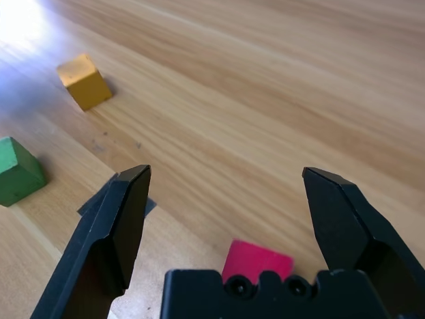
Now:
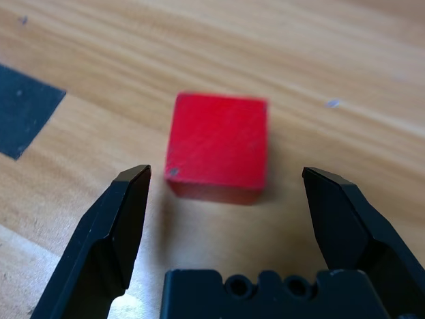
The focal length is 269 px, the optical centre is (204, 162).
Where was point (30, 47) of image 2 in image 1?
[138, 156]
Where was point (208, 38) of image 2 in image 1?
[265, 175]
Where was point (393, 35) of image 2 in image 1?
[419, 202]
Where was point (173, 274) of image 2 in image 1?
on the gripper
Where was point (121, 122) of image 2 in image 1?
[190, 229]
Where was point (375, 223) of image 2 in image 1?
on the gripper
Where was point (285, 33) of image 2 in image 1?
hidden
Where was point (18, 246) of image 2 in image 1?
hidden
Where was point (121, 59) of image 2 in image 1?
[199, 178]
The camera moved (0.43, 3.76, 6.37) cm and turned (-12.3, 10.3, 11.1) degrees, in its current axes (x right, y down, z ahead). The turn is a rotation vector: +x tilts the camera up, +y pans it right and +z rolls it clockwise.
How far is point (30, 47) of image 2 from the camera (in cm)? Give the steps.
Match in image 1: (138, 156)
Lens distortion: small
Without the rotation = (138, 156) rotated by (12.3, -10.3, -11.1) degrees = (76, 114)
Parallax in y = 114 - 47 = 67 px
Pixels from centre = 114 - 162 = -48 px
Depth = (focal length * move down - pixels from centre * move ahead) / parallax = (269 * 3.76 - (-48) * 6.37) / 67 = (1011.44 - (-305.76)) / 67 = 1317.2 / 67 = 19.7 cm
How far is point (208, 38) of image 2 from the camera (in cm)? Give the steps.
Match in image 1: (265, 175)
Lens distortion: small
Without the rotation = (265, 175) rotated by (12.3, -10.3, -11.1) degrees = (212, 110)
Parallax in y = 110 - 38 = 72 px
Pixels from centre = 110 - 162 = -52 px
Depth = (focal length * move down - pixels from centre * move ahead) / parallax = (269 * 3.76 - (-52) * 6.37) / 72 = (1011.44 - (-331.24)) / 72 = 1342.68 / 72 = 18.6 cm
